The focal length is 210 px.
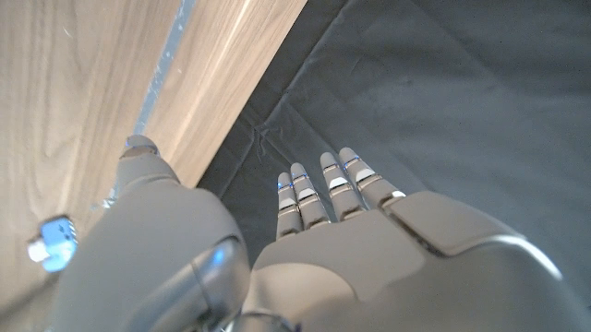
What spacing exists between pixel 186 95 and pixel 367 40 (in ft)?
1.221

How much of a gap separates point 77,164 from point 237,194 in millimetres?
378

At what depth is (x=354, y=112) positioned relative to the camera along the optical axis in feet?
1.532

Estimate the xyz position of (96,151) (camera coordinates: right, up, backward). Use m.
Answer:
(-0.283, 0.026, -0.298)

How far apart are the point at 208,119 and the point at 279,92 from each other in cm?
18.3

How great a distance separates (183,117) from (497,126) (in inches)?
23.42

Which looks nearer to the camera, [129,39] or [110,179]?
[129,39]

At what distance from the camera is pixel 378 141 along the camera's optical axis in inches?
18.20

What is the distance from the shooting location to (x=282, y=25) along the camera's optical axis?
1.461 ft

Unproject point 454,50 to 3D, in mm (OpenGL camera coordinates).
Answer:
(304, 207, -381)

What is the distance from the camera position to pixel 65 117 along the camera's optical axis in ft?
0.779

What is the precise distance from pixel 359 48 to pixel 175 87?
14.44 inches

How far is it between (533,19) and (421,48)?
0.158m

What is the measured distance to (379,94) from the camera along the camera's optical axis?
0.441m

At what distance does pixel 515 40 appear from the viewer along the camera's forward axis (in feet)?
1.150

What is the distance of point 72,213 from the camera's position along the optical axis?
341 mm

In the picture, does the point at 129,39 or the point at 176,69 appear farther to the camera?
the point at 176,69

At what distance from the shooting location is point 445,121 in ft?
1.348

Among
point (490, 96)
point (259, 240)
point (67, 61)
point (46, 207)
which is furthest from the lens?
point (259, 240)

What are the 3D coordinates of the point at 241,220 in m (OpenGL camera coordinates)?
(-0.157, -0.144, -0.651)

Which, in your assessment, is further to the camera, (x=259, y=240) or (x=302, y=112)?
(x=259, y=240)

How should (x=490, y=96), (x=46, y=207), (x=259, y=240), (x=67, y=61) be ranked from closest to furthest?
(x=67, y=61) → (x=46, y=207) → (x=490, y=96) → (x=259, y=240)

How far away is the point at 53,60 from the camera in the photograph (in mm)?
197
